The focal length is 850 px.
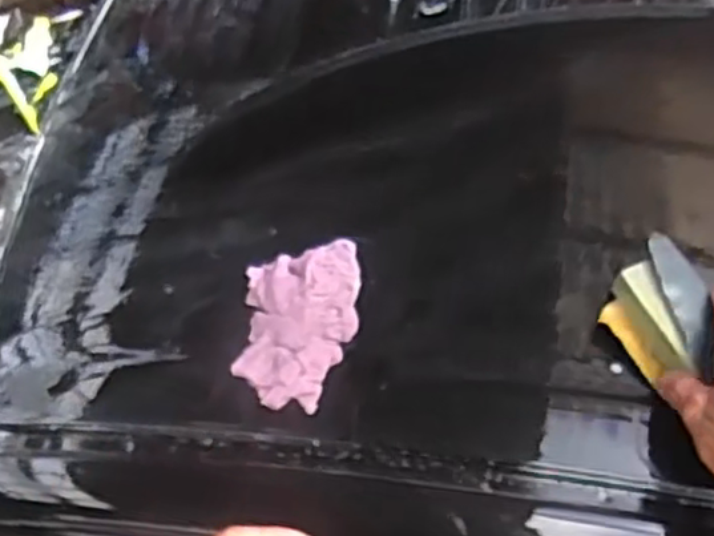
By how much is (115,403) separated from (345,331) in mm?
202

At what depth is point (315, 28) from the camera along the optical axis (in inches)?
34.79

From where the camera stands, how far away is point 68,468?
66.8 cm

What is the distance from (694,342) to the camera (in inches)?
23.81

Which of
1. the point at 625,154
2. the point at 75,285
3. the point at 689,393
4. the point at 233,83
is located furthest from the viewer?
the point at 625,154

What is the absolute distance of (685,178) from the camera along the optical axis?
1939 mm

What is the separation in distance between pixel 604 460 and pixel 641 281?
0.443ft

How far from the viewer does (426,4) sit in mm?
882

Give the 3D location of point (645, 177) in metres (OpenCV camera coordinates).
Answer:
(0.645, -0.199, 1.971)

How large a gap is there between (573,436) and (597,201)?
1476 mm

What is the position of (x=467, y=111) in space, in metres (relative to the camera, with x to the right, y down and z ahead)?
(0.103, -0.147, 0.822)

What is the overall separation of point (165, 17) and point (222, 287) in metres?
0.380

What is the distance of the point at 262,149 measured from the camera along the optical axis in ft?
2.608

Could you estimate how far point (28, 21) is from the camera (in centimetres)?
98.7

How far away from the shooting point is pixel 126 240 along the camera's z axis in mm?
749

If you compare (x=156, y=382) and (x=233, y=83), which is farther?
(x=233, y=83)

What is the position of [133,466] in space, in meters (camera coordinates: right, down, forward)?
(-0.181, 0.160, 0.664)

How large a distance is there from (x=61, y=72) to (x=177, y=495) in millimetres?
508

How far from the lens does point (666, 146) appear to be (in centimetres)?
194.9

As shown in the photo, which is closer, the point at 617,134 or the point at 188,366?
the point at 188,366

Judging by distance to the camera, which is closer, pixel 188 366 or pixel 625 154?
pixel 188 366

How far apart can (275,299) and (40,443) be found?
23.2 cm

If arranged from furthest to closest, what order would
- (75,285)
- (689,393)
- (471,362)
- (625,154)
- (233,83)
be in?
(625,154), (233,83), (75,285), (471,362), (689,393)
